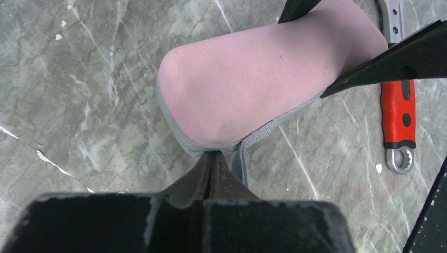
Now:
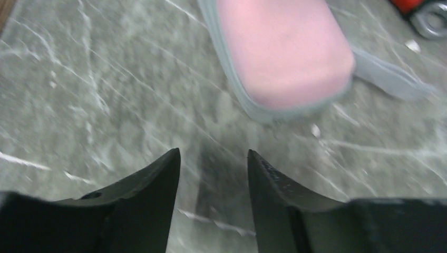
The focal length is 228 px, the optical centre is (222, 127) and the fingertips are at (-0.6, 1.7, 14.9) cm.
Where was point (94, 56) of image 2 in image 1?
[123, 31]
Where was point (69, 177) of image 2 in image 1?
[40, 157]
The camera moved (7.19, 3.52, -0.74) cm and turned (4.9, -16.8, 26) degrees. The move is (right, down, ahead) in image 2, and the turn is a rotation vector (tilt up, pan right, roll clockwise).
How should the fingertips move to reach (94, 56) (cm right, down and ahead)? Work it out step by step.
Same point in image 1: (123, 31)
Lens distortion: small
Without the rotation = (123, 31) rotated by (-4.9, 16.8, -26) degrees = (171, 93)
Disparity in x = 171 − 94 = 77 px
Pixels from centre = 171 − 222 = -51 px
Depth = (focal length × move right − pixels from centre × move ahead) ÷ disparity = (228 × 7.19 − (-51) × (-0.74)) ÷ 77 = (1639.32 − 37.74) ÷ 77 = 1601.58 ÷ 77 = 20.8 cm
Right of the camera ≈ -11.9 cm
Down from the camera ≈ -6.6 cm
Offset = (right, down, depth) − fingertips = (-11.9, -6.6, 20.8) − (-0.6, 1.7, 14.9) = (-11.3, -8.3, 5.9) cm
Is that point where the fingertips would close? no
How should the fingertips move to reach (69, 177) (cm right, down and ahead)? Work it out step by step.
Same point in image 1: (40, 157)
Lens distortion: small
Without the rotation = (40, 157) rotated by (-4.9, 16.8, -26) degrees = (156, 224)
Disparity in x = 156 − 69 = 87 px
Pixels from centre = 156 − 222 = -66 px
Depth = (focal length × move right − pixels from centre × move ahead) ÷ disparity = (228 × 7.19 − (-66) × (-0.74)) ÷ 87 = (1639.32 − 48.84) ÷ 87 = 1590.48 ÷ 87 = 18.3 cm
Right of the camera ≈ -12.5 cm
Down from the camera ≈ 4.0 cm
Offset = (right, down, depth) − fingertips = (-12.5, 4.0, 18.3) − (-0.6, 1.7, 14.9) = (-11.9, 2.3, 3.4) cm
Is that point where the fingertips would close? no
